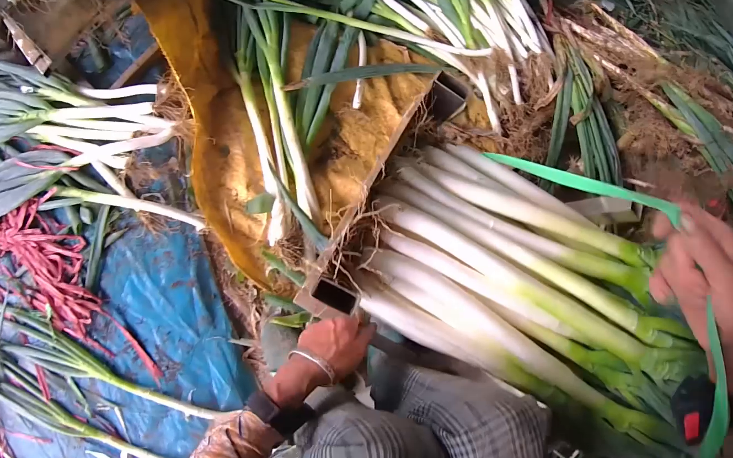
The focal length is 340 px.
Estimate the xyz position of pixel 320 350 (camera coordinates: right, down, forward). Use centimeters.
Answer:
(-5.0, 13.1, 34.8)

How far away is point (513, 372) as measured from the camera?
1.106ft

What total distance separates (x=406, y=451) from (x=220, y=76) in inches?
28.67

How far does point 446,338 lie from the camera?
13.75 inches

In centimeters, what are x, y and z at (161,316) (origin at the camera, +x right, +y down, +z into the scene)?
(-39.4, 16.3, 54.8)

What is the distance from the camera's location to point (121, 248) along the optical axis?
21.38 inches

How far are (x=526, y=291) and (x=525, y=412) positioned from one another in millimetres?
134

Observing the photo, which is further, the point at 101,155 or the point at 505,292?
the point at 101,155

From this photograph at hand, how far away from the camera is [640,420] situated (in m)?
0.264

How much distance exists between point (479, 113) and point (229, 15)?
63.5 cm

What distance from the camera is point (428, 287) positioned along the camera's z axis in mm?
333

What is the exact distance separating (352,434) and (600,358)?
0.291 metres

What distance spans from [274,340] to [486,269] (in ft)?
1.343

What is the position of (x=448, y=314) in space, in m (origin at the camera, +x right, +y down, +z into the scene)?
(0.085, 0.088, 0.337)

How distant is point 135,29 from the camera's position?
23.35 inches

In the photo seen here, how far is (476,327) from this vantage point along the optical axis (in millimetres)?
332

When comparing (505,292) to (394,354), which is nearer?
(505,292)

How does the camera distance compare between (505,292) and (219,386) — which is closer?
(505,292)

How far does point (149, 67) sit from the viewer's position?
1.886 feet

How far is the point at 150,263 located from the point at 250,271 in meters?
0.204

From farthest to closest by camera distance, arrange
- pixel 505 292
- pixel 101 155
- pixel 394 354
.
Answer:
pixel 101 155, pixel 394 354, pixel 505 292

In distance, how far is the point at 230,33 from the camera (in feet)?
2.076

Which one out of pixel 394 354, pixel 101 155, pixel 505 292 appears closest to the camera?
pixel 505 292
